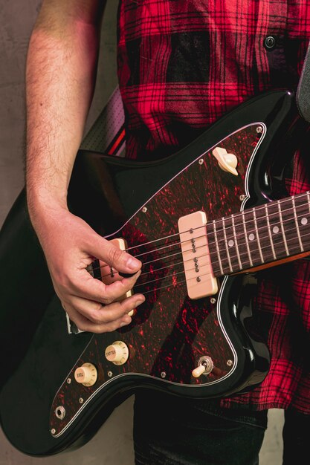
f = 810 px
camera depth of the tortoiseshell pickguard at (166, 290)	85.9cm
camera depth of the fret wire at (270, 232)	76.8cm
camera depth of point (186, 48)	87.8cm
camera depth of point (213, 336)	81.2cm
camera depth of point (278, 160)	80.2cm
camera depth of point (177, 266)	85.2cm
